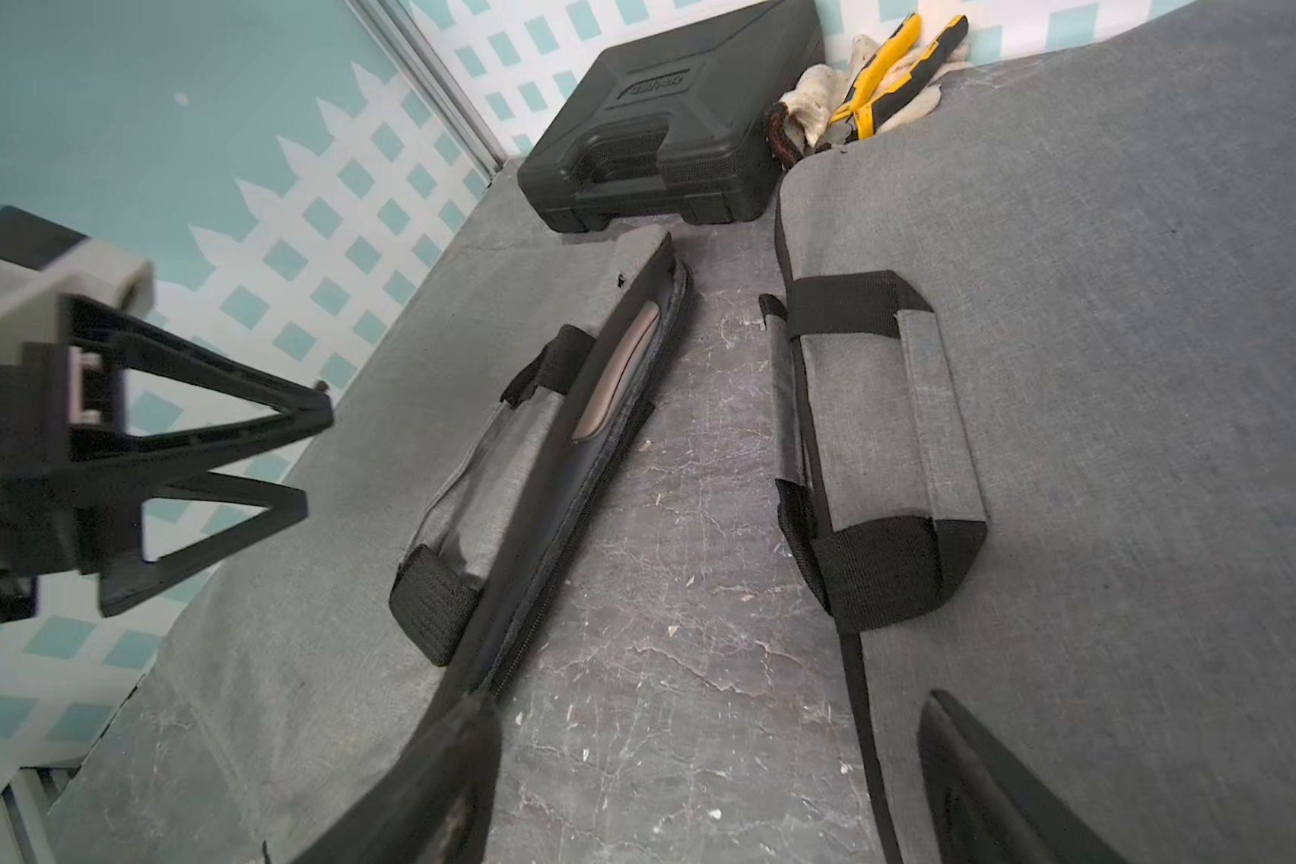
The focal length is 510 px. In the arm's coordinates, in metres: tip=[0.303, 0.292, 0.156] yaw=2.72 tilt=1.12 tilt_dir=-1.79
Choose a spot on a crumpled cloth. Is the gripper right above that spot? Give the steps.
Crumpled cloth: at (814, 102)
Going straight down, the gripper lands at: (856, 795)
Offset right in the image ~ 0.042 m (measured parallel to the ground, though from here the point appears left of the landing spot)
Offset up in the image ~ 0.403 m
Image right, in the arm's axes = (cos(yaw), sin(yaw)) = (cos(2.72), sin(2.72)) = (-0.912, 0.409)
Image up, in the arm's axes = (-sin(yaw), cos(yaw)) = (-0.409, -0.912)
Move = offset right * image right + offset up * image up = 0.042 * (-0.912, 0.409) + 0.403 * (-0.409, -0.912) = (-0.203, -0.350) m
Target = tip + move = (0.303, 0.292) + (-0.203, -0.350) = (0.100, -0.058) m
Length of the move = sqrt((-0.203)**2 + (-0.350)**2) = 0.405 m
Lined up (within 0.02 m)? 0.405 >= 0.02, so no
